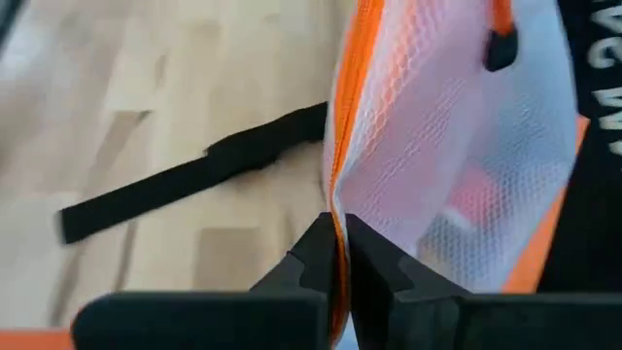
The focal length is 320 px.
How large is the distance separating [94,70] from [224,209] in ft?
0.580

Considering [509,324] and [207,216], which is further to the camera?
[207,216]

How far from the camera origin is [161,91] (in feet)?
0.866

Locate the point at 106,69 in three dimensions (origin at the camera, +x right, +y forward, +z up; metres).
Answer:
(-0.178, 0.271, 0.093)

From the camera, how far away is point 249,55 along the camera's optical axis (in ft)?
0.943

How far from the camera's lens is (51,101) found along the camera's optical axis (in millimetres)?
253

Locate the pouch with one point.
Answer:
(457,165)

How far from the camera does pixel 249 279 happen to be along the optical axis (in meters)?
0.206

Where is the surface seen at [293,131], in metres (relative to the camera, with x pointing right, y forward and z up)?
(-0.012, 0.238, 0.034)

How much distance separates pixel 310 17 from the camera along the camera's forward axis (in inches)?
12.34

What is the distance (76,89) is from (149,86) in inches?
2.32

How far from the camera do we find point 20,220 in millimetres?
212

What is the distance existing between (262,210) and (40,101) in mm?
206

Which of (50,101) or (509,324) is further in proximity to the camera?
(50,101)

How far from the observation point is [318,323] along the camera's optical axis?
0.033 meters

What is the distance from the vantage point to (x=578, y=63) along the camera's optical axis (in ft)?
0.832

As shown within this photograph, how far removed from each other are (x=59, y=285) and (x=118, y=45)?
0.209m
